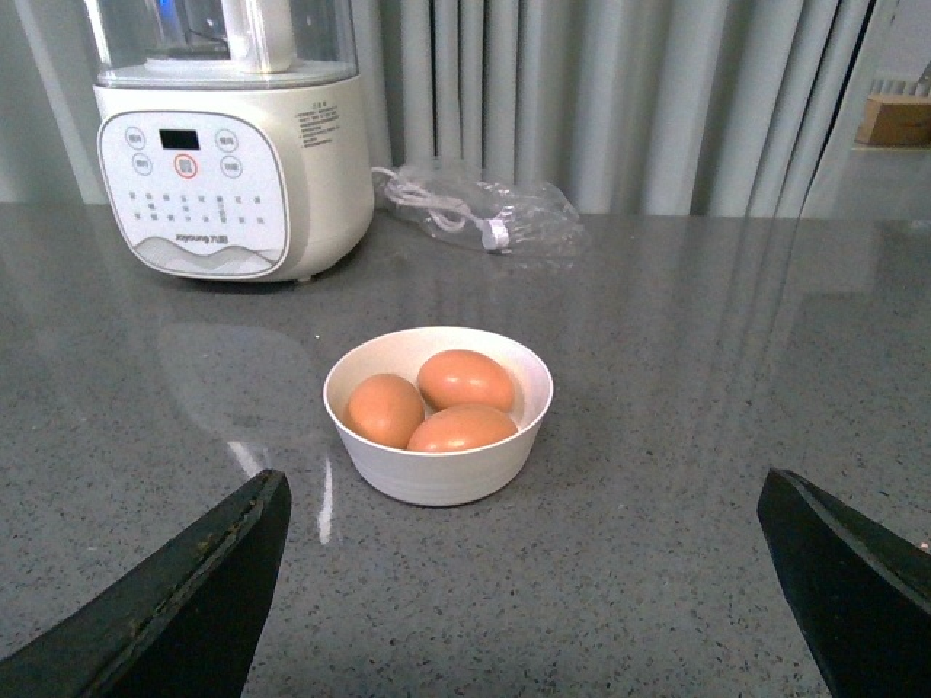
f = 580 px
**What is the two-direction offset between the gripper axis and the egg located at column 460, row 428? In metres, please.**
0.012 m left and 0.100 m down.

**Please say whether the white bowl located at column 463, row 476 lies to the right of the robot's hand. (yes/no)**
No.

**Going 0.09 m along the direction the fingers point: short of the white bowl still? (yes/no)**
Yes.

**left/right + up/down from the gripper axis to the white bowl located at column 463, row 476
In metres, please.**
0.010 m left and 0.114 m down.

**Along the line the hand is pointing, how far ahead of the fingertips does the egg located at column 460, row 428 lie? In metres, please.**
~0.148 m.

